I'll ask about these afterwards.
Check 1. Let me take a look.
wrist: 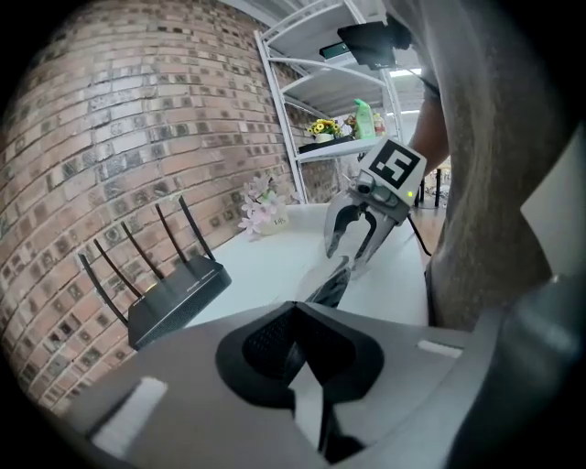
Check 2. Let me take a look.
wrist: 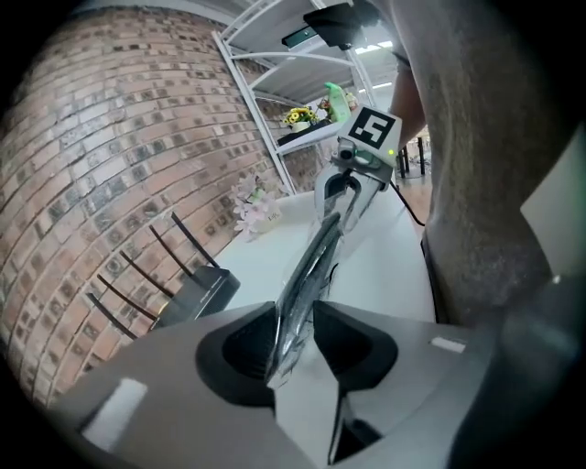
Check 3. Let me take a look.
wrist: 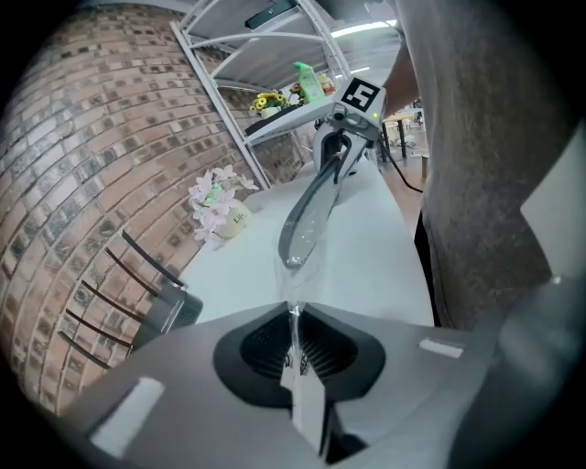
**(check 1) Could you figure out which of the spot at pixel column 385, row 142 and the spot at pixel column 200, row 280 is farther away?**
That would be the spot at pixel column 200, row 280.

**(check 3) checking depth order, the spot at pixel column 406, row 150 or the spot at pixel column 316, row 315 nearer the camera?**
The nearer one is the spot at pixel column 316, row 315.

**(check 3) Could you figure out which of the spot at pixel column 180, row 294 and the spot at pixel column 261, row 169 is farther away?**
The spot at pixel column 261, row 169, it's more distant.

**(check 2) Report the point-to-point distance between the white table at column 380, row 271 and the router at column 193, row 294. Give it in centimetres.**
Roughly 38.6 centimetres.

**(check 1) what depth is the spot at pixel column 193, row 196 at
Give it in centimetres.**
Roughly 41.3 centimetres.

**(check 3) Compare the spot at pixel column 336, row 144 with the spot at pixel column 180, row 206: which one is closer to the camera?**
It's the spot at pixel column 336, row 144.

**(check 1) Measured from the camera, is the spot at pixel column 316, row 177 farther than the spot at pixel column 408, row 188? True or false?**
True

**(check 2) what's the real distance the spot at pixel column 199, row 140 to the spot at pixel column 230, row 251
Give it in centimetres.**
About 46.7 centimetres, straight-line.

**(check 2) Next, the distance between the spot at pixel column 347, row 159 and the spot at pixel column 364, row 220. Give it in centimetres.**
Roughly 18.3 centimetres in a straight line.

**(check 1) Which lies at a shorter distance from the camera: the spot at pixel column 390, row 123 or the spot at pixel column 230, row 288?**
The spot at pixel column 230, row 288 sits closer.

